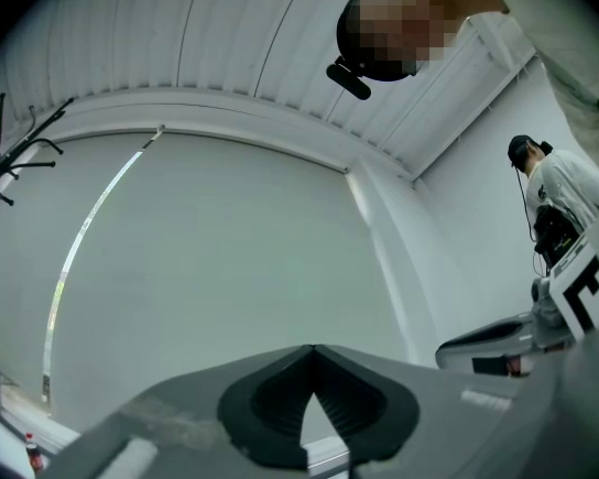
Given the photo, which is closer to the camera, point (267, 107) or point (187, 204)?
point (187, 204)

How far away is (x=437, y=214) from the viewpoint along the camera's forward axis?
1538 millimetres

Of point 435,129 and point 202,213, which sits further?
point 435,129

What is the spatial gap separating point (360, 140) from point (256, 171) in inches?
45.69

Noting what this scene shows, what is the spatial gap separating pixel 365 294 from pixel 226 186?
39.41 inches

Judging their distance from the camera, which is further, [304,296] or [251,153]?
[251,153]

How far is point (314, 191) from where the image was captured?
121.1 cm

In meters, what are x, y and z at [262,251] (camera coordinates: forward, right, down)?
(0.765, -0.173, 0.055)

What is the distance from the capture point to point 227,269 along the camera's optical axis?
2.151 feet

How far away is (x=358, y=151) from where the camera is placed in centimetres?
155.0

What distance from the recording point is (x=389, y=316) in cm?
81.0

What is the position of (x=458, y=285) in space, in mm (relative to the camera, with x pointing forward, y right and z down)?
(995, 1302, 342)

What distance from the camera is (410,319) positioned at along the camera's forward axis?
2.516 feet

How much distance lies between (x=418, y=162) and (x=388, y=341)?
2025 millimetres

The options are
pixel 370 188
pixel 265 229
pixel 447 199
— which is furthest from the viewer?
pixel 447 199

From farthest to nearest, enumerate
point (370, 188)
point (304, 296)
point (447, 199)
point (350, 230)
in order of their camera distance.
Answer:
point (447, 199) → point (370, 188) → point (350, 230) → point (304, 296)

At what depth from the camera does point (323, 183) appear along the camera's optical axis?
1326 millimetres

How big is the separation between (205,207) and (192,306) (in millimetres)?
495

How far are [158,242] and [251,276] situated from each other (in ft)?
1.451

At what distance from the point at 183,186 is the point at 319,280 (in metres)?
0.896

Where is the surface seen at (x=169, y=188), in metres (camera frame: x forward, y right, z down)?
(0.770, -0.706, -0.291)

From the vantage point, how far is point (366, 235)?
3.774 ft

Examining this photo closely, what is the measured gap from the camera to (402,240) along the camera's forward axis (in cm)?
94.2
